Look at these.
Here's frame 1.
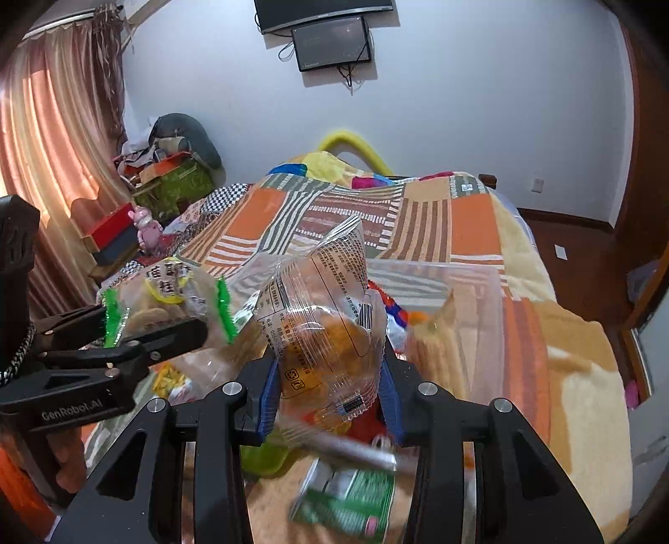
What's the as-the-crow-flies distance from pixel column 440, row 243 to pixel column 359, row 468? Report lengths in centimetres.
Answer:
42.0 cm
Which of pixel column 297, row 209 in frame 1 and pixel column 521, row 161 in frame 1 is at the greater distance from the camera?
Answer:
pixel column 521, row 161 in frame 1
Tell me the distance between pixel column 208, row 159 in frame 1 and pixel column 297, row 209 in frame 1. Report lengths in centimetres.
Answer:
131.7 cm
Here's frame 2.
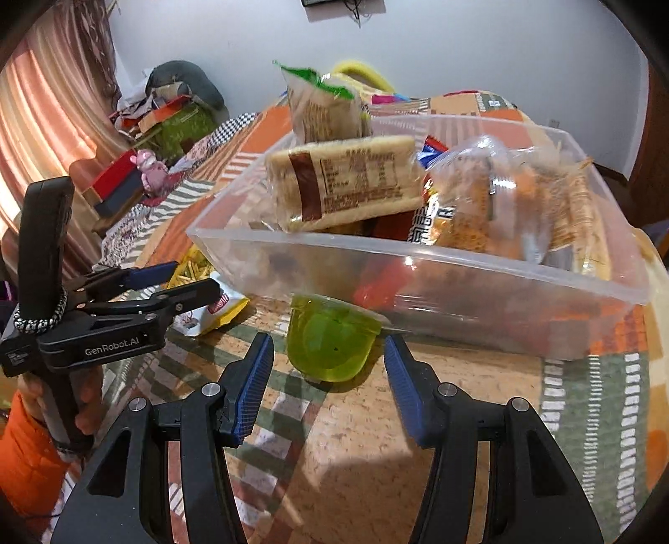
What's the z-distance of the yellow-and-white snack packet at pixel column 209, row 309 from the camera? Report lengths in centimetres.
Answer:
17.6 cm
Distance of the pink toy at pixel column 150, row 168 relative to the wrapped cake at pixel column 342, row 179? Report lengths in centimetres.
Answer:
108.5 cm
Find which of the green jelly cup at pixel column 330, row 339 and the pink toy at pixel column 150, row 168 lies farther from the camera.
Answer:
the pink toy
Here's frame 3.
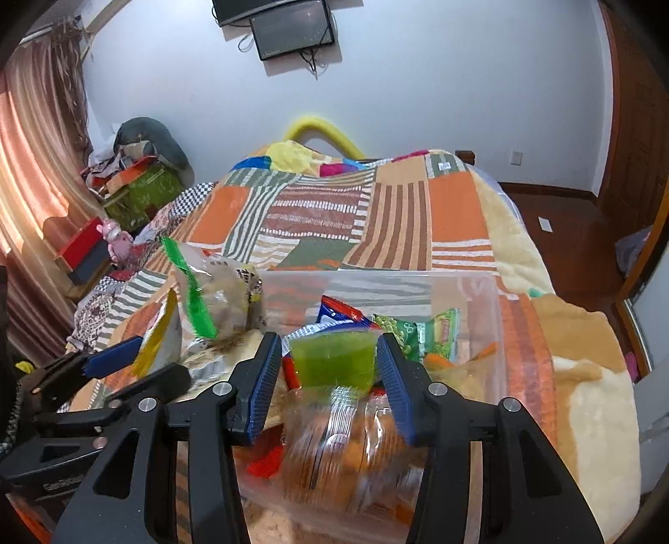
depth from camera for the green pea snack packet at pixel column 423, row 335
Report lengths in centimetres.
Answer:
16.6 cm
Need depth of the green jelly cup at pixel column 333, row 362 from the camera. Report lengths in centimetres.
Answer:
11.9 cm
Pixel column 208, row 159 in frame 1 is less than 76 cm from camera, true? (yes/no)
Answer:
no
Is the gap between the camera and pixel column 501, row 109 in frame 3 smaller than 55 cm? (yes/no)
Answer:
no
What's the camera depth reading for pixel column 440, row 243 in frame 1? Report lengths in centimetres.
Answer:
45.7 cm
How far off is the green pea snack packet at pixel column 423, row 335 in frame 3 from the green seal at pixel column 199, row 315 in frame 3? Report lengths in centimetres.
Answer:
14.4 cm
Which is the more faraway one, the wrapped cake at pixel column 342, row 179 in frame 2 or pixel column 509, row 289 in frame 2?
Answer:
the wrapped cake at pixel column 342, row 179 in frame 2
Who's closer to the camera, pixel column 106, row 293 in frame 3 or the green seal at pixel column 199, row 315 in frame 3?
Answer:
the green seal at pixel column 199, row 315 in frame 3
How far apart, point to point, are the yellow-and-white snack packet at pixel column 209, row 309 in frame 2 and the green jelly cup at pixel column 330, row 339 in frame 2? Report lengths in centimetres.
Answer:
10.5 cm
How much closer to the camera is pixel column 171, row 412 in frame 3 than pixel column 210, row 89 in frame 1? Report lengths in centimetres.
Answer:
116.5 cm
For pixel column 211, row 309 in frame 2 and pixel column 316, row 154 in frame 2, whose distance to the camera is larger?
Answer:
pixel column 211, row 309 in frame 2
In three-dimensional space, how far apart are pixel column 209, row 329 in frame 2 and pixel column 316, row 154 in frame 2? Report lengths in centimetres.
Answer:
14.6 cm
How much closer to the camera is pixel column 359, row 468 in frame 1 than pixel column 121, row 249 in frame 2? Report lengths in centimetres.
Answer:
47.1 cm
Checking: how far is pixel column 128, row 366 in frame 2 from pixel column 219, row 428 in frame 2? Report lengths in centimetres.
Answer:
22.9 cm
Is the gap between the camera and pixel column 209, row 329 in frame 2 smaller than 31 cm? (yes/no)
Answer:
yes
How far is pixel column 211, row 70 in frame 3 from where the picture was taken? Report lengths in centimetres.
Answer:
101.6 cm
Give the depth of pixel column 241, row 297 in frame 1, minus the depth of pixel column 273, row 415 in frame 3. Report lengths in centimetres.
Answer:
24.4 cm
